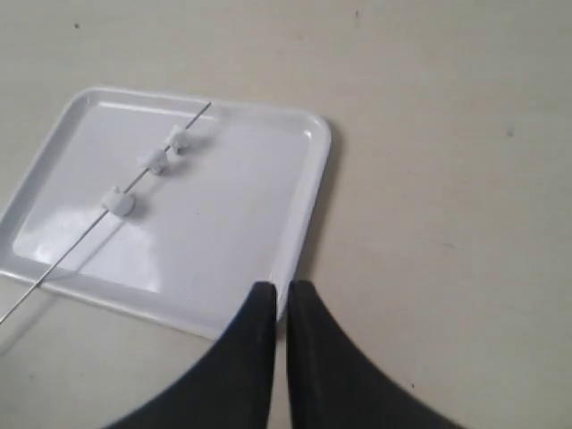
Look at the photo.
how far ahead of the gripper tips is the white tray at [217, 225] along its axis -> 21.2 centimetres.
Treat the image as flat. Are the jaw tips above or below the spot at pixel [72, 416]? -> Above.
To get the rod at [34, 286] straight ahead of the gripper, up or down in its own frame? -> Down.
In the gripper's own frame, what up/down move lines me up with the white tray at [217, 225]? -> Down by 6.9 centimetres.
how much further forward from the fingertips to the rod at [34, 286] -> 19.8 centimetres.
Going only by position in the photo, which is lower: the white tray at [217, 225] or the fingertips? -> The fingertips.
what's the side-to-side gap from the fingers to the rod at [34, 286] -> Left by 19.0 centimetres.
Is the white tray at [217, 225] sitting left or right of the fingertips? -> Left.
